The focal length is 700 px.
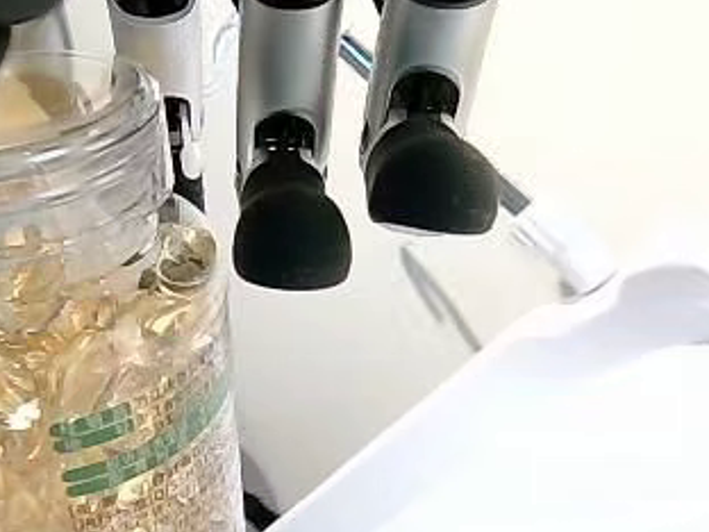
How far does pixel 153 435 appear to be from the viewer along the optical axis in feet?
0.33

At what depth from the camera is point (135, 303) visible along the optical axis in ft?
0.31

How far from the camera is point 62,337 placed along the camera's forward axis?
0.297 ft

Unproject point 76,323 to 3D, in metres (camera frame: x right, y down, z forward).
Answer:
(-0.038, 0.008, 0.091)

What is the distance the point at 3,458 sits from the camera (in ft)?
0.30

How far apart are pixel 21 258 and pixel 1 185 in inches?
0.40

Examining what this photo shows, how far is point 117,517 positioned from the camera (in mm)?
102

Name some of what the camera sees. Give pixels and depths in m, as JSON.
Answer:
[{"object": "medicine bottle", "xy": [76, 430], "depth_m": 0.094}]

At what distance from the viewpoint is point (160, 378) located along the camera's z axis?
0.324ft

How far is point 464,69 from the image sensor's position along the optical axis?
123 mm

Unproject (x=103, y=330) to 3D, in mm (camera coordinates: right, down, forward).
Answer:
(-35, 9, 93)

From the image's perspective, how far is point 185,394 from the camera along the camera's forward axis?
0.10m
